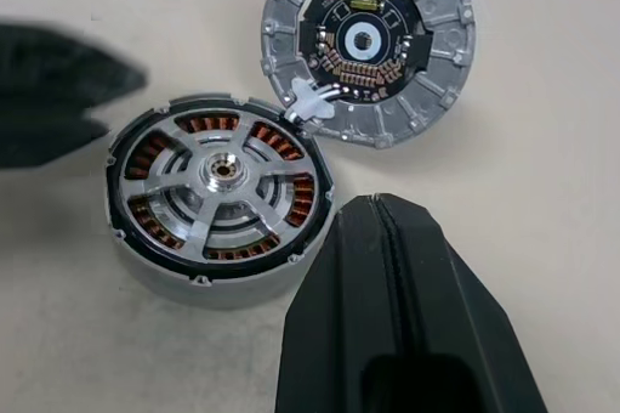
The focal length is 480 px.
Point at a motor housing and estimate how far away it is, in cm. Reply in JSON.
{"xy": [154, 271], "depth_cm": 17.4}
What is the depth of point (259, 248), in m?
0.186
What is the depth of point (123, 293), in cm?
18.6
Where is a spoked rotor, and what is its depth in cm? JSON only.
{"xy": [222, 184], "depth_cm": 19.3}
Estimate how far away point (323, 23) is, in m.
0.208
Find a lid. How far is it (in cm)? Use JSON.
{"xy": [363, 51], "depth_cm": 20.5}
